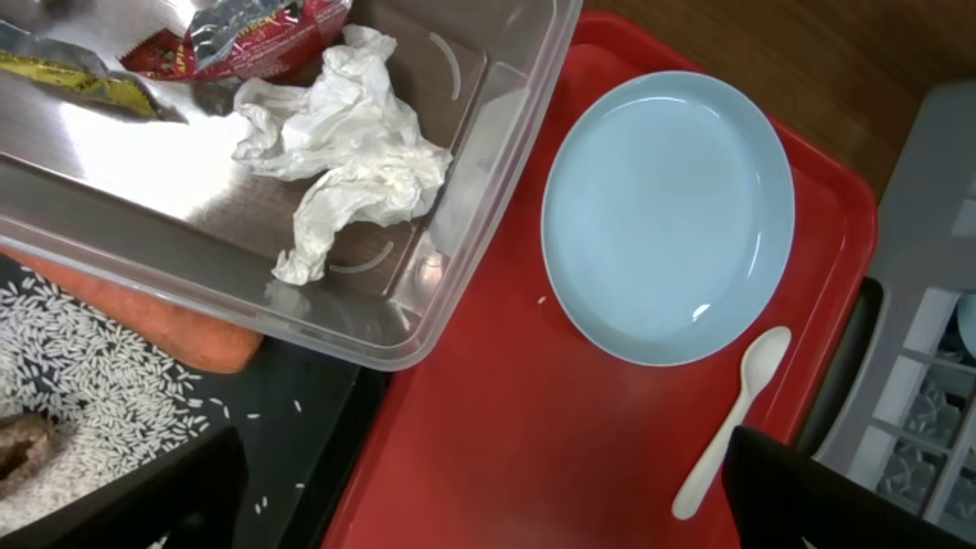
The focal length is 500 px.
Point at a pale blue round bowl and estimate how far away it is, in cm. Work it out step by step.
Location: (668, 200)
Opposite edges: (667, 72), (667, 365)
Span in pixels = 365 - 72 = 293 px
Physical span ≈ 18.6 cm
Distance from the camera = focal length * physical span / span in pixels = 500 * 18.6 / 293 = 31.7 cm
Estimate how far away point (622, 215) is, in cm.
32.2
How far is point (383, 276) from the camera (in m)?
0.286
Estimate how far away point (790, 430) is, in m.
0.372
